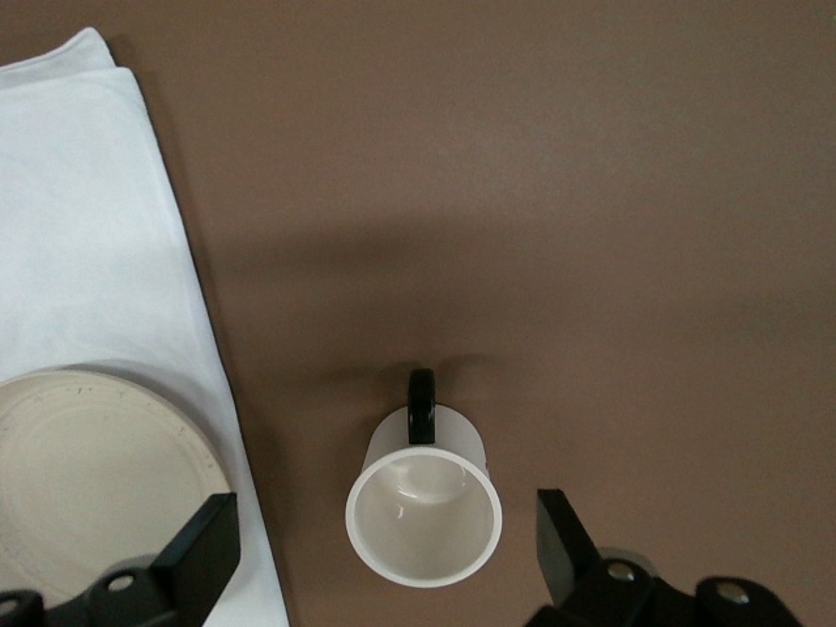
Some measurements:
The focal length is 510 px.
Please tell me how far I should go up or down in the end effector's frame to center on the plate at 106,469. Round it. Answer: The up/down offset of the plate at 106,469 from the tool axis, in the end effector's frame, is 9 cm down.
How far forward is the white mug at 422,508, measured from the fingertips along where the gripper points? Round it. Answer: The white mug at 422,508: 22 cm.
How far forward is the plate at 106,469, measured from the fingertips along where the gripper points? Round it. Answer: The plate at 106,469: 22 cm.
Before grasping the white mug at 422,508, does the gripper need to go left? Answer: No
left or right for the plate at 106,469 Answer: Looks like left.
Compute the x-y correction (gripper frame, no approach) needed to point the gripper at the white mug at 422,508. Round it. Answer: It's 1 cm to the right and 12 cm down in the gripper's frame.
